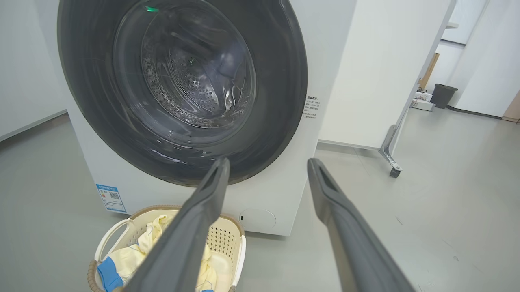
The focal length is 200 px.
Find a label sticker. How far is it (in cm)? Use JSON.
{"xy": [311, 108], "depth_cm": 39.9}
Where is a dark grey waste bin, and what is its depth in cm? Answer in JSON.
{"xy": [443, 93], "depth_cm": 240.2}
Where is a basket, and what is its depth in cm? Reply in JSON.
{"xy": [226, 238], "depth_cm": 53.7}
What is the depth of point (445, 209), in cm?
85.0
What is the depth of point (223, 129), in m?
0.461
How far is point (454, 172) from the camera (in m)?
1.144
